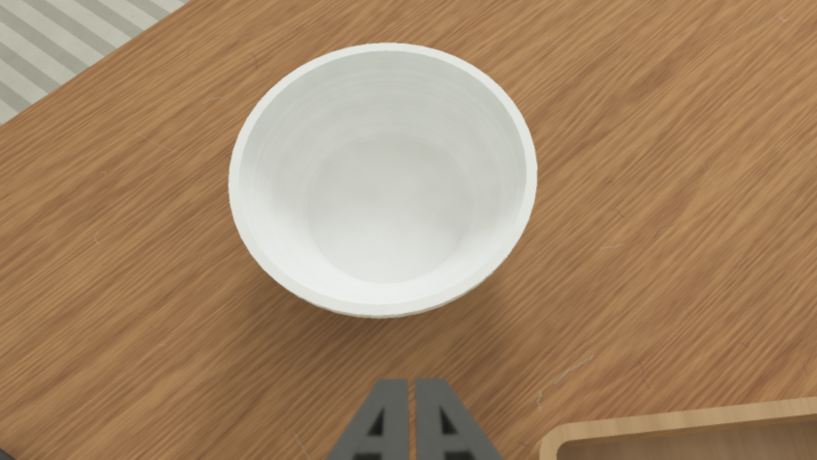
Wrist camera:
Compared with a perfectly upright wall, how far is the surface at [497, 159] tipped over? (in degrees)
roughly 32 deg
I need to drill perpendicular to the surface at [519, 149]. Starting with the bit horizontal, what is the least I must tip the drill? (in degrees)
roughly 12 deg
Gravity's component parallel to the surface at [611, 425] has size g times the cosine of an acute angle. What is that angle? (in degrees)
roughly 90 deg
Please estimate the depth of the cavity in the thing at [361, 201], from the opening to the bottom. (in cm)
roughly 3 cm
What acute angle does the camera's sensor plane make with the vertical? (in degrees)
roughly 66 deg
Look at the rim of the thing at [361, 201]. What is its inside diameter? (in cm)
roughly 11 cm
